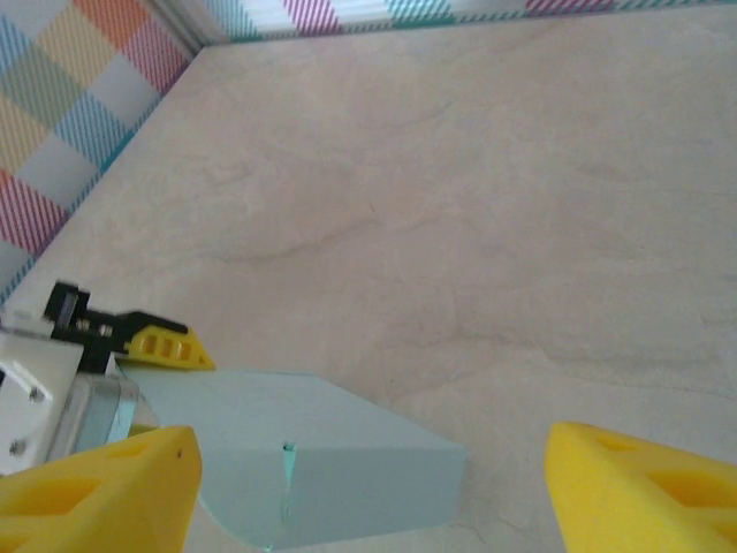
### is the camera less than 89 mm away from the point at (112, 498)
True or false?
true

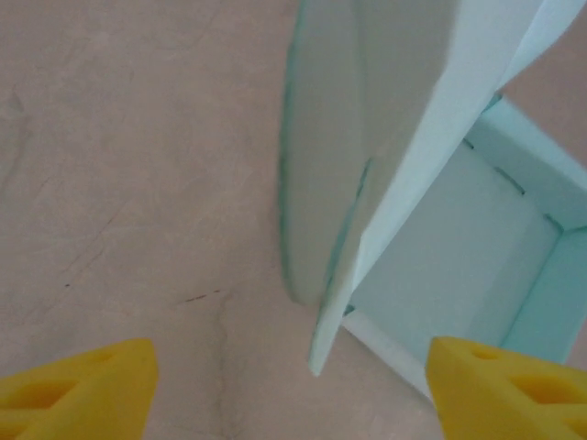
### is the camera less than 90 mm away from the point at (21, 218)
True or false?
false

